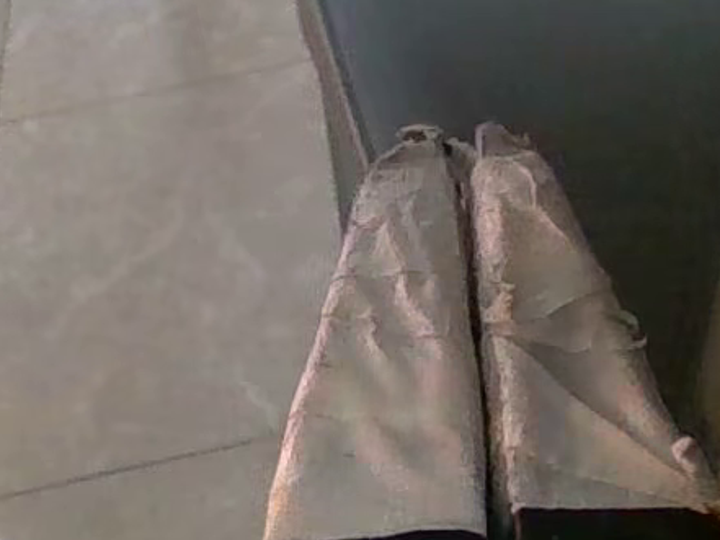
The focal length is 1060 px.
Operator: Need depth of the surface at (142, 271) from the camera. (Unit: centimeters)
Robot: roughly 115.4 centimeters
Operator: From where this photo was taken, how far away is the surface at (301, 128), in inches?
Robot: roughly 51.9 inches
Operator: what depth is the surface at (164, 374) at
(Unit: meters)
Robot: roughly 1.043 meters
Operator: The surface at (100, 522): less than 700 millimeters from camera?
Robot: no
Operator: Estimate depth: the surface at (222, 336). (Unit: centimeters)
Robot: roughly 107.0 centimeters
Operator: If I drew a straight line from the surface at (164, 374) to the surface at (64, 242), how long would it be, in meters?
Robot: roughly 0.254 meters
